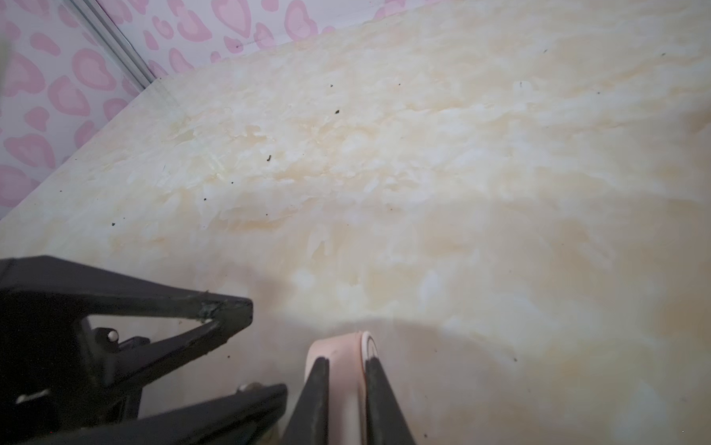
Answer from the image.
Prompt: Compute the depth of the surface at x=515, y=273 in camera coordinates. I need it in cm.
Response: Around 13.6cm

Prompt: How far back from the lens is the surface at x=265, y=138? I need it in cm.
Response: Around 28.1cm

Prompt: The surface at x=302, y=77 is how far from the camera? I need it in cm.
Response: Around 34.1cm

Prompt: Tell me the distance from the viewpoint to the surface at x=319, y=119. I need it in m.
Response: Around 0.272m

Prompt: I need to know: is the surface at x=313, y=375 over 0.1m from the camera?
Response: No

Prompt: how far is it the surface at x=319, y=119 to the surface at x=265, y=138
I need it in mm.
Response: Around 62mm

